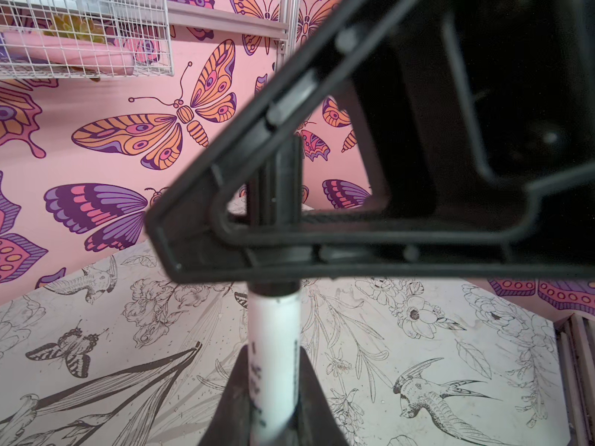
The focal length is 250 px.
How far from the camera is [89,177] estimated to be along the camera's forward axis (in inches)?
16.05

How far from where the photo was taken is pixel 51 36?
0.210 meters

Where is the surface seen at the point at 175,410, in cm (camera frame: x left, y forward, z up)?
(14.8, 29.3, -21.2)

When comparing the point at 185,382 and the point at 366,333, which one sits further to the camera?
the point at 366,333

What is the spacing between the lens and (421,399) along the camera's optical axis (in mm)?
358

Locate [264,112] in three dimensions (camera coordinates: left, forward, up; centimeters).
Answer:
(0.6, 4.4, 1.8)

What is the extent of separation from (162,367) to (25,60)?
35.0 cm

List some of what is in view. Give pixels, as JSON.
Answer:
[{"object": "pen", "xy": [273, 339]}]

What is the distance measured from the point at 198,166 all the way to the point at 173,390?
365 millimetres

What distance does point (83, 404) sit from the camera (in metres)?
0.278

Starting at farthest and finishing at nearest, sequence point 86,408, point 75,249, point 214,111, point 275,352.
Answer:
point 214,111 > point 75,249 > point 86,408 > point 275,352

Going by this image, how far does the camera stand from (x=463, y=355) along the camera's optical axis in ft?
1.387

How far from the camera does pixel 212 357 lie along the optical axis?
0.350 metres

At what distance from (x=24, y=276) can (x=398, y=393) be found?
607 millimetres

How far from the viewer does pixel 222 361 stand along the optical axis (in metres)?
0.348

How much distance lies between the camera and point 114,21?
340mm

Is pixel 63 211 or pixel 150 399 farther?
pixel 63 211

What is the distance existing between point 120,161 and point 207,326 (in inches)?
12.88
